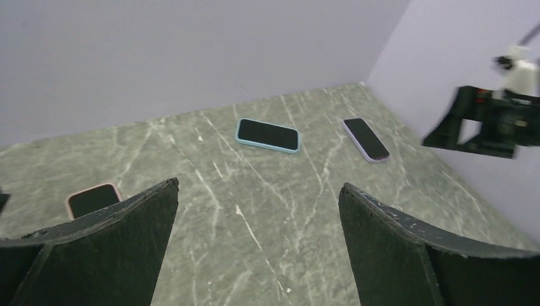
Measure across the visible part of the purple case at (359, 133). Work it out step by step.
Physical size ≈ 15.2 cm
Endpoints: (348, 118), (381, 161)
Size in pixels = √((381 − 348)² + (161 − 118)²) = 54 px
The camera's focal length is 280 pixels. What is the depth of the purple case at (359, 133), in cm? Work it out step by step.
Depth = focal length × physical size ÷ size in pixels = 280 × 15.2 ÷ 54 = 78.8 cm
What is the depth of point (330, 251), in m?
0.507
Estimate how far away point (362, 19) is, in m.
0.729
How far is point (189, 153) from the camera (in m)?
0.579
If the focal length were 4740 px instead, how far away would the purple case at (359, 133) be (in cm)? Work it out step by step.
Depth = focal length × physical size ÷ size in pixels = 4740 × 15.2 ÷ 54 = 1334.2 cm
